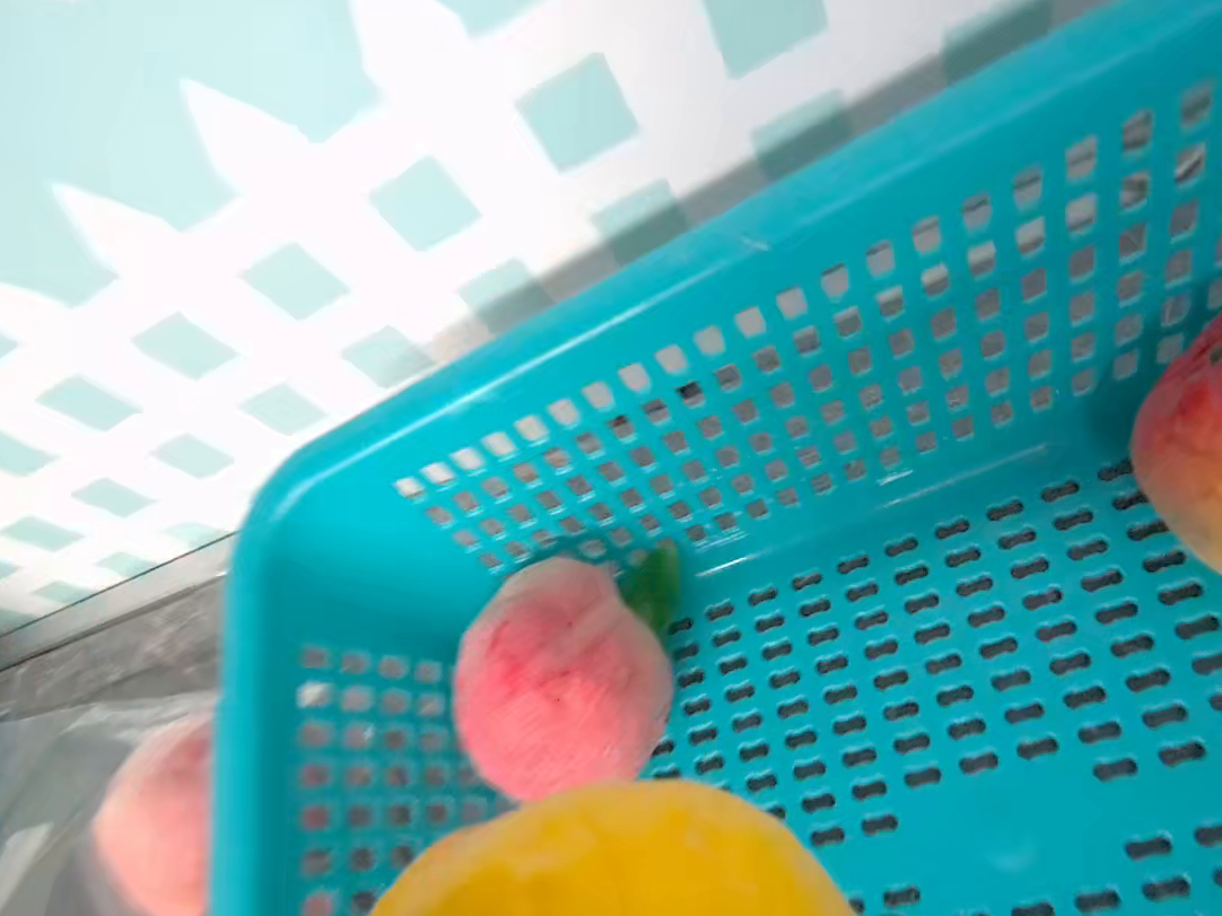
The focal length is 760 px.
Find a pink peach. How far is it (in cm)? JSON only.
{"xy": [560, 674], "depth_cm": 20.9}
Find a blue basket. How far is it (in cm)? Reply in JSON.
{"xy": [819, 315], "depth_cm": 18.9}
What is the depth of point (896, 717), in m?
0.230
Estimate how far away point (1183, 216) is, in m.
0.176
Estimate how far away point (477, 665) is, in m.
0.218
